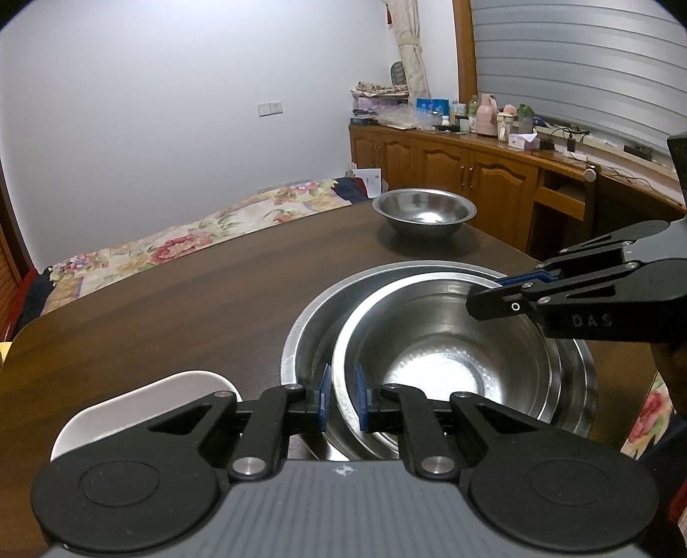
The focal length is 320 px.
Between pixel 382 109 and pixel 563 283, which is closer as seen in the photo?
pixel 563 283

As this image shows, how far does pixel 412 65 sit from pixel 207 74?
1324 mm

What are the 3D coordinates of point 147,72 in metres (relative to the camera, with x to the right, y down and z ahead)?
(-1.207, -1.374, 1.258)

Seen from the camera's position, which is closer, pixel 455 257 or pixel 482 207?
pixel 455 257

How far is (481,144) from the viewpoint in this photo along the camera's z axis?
1219 mm

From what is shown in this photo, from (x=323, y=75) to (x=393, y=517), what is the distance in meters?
2.392

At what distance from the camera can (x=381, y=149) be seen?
1.889 m

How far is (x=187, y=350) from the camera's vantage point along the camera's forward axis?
0.243 meters

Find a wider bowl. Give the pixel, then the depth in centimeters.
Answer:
(309, 326), 17.9 centimeters

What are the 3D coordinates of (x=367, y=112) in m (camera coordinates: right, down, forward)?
(0.137, -1.280, 1.909)

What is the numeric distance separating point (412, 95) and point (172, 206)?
5.705 ft

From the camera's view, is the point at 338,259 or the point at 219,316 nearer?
the point at 219,316

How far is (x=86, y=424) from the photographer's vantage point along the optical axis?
0.148 metres

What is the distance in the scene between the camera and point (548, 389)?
5.75 inches

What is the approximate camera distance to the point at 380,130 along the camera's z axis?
1.813 meters

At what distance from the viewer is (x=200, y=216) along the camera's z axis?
1939 millimetres

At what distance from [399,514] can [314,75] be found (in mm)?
2366

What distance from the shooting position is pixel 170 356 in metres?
0.237

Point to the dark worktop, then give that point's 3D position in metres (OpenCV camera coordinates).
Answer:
(172, 309), at (-0.180, 0.010, 0.294)
